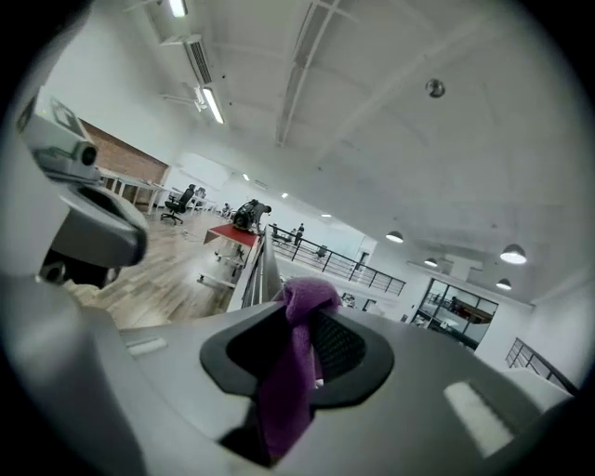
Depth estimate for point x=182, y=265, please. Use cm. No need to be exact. 177 centimetres
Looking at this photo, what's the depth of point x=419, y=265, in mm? 5756 millimetres
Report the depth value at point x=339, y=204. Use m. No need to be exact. 4.77 metres
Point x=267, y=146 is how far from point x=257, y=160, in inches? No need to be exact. 20 inches
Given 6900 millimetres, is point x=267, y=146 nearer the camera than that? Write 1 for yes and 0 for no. 1
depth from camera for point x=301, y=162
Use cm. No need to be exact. 402 centimetres
